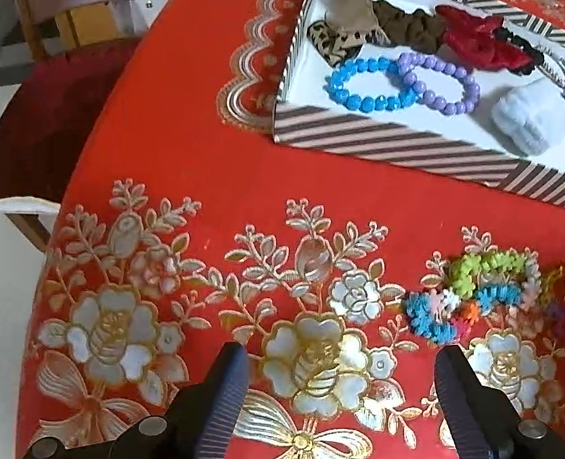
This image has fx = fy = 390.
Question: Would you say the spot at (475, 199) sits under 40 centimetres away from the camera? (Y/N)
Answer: Y

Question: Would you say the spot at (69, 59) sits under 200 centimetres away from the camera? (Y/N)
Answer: Y

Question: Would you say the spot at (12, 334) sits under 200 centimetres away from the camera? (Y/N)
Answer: Y

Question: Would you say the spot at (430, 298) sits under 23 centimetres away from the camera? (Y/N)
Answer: Y

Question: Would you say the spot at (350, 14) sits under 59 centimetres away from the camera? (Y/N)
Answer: Y

